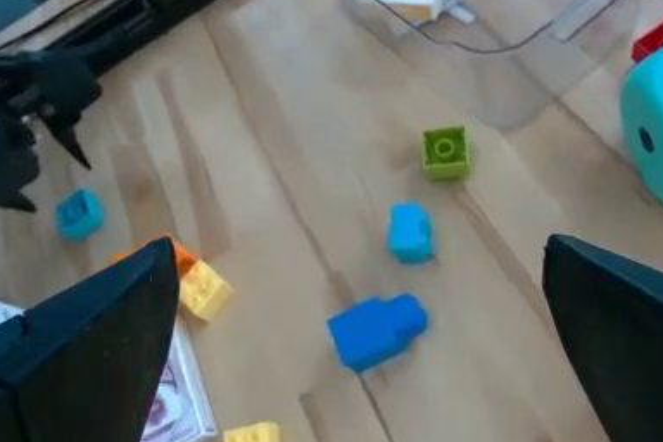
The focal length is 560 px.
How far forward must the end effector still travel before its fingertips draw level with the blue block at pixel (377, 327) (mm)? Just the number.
200
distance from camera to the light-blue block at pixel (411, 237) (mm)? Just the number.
370
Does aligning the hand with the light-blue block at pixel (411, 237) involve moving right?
yes
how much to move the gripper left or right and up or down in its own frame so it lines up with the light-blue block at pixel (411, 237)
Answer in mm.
48 right, then 113 down
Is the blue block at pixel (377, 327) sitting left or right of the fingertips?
right
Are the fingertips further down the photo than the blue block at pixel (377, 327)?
no
